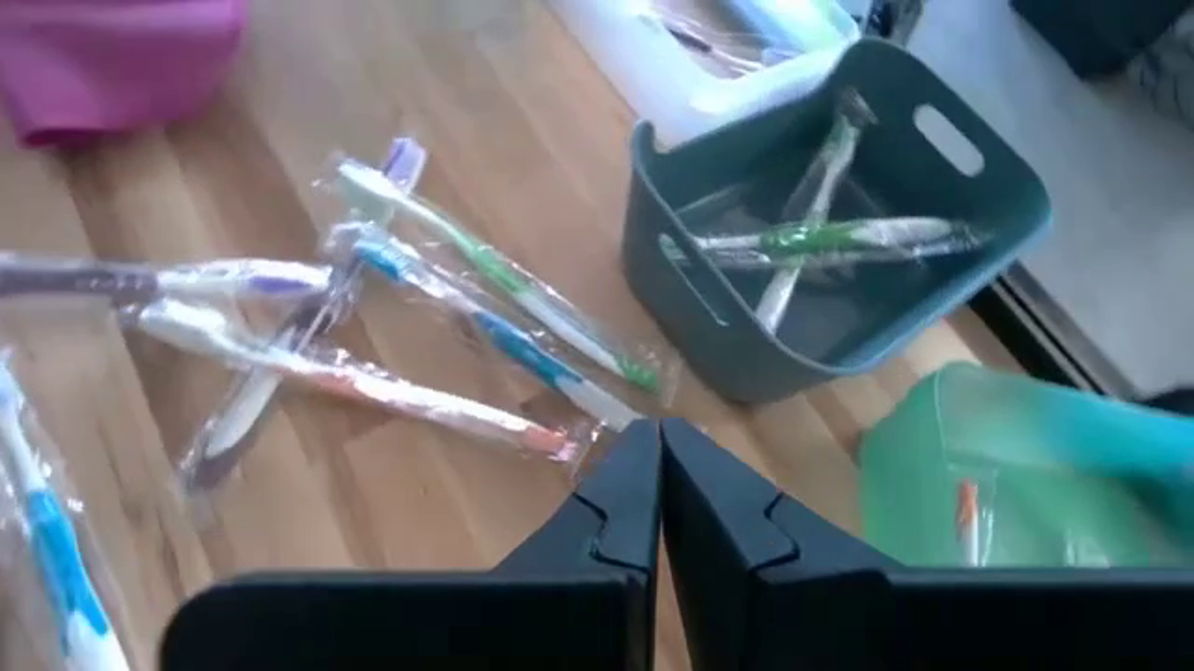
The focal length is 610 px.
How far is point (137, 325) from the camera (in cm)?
25.3
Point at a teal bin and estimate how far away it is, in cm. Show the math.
Pixel: (722, 179)
Edges: (635, 290), (1012, 151)
Size in the image = √((1012 − 635)² + (290 − 151)²) = 402 px
True size ≈ 21.5 cm
Depth = focal length × true size ÷ size in the image = 610 × 21.5 ÷ 402 = 32.6 cm
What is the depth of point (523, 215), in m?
0.324
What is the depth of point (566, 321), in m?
0.293
